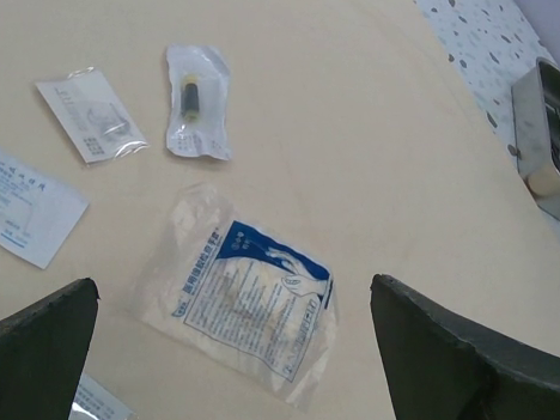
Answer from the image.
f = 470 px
| the point at [245, 210]-the point at [227, 413] closer to camera | The point at [227, 413]. |
| the point at [80, 199]-the point at [52, 297] closer to camera | The point at [52, 297]. |
| lens-to-point at [164, 274] distance | 27.5cm. |
| line length the point at [164, 274] to the point at [245, 210] | 7.9cm. |
